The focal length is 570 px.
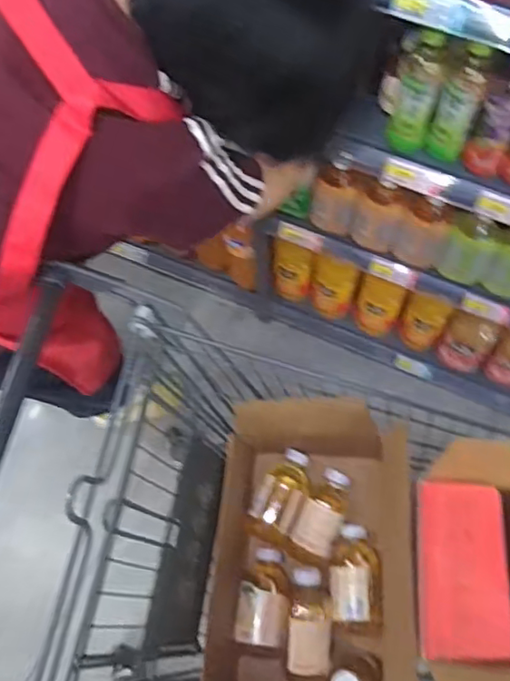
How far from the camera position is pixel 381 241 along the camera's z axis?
115.8 cm

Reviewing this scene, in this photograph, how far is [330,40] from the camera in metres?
0.549

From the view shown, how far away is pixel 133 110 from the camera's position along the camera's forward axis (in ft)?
1.850

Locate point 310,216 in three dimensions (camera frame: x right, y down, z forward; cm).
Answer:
(12.1, -26.6, 119.3)

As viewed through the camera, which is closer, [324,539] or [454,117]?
[454,117]

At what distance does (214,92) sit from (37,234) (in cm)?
23.0

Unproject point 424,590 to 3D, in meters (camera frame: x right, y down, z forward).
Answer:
(0.204, 0.296, 0.689)

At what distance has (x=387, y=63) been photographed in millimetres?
954

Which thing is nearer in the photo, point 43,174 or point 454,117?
point 43,174

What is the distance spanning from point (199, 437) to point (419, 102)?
602 millimetres

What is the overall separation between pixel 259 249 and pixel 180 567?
2.901 ft

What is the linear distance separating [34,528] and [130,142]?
4.021 ft

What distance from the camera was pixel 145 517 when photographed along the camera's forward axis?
0.736m

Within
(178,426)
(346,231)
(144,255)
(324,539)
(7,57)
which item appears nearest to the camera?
(7,57)

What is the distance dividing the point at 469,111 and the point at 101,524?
29.65 inches

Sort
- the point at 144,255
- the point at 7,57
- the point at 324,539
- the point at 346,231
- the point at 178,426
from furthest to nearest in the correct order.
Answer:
the point at 144,255 > the point at 346,231 > the point at 324,539 > the point at 178,426 > the point at 7,57

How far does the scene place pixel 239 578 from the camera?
37.16 inches

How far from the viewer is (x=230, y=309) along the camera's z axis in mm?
1625

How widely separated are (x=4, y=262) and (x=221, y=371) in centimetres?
33.4

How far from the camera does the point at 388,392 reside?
157.4cm

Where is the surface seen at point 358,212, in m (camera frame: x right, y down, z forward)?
(0.213, -0.262, 1.127)

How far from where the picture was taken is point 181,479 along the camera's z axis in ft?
2.592
